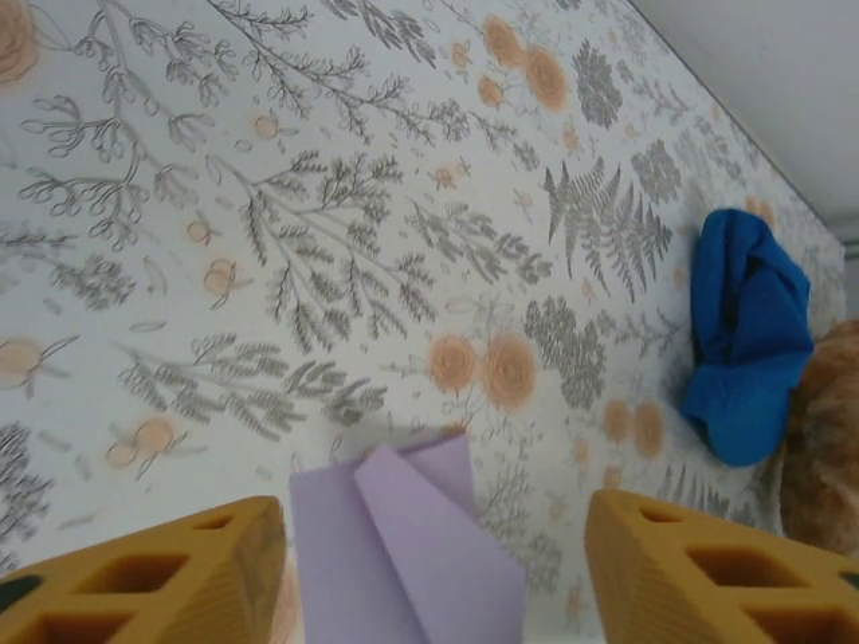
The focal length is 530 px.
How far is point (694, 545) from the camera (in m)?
0.070
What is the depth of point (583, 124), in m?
0.361
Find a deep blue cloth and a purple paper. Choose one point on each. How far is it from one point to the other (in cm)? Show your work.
Deep blue cloth: pixel (749, 289), depth ≈ 39.7 cm
Purple paper: pixel (439, 542), depth ≈ 22.5 cm
Offset in the image plane ≈ 26.8 cm
Depth offset = 39.7 - 22.5 = 17.2 cm
Distance = √(offset in the image plane² + depth offset²) = √(26.8² + 17.2²) = 31.8 cm
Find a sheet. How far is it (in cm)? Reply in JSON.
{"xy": [312, 234], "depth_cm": 22.9}
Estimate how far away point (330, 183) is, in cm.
23.7
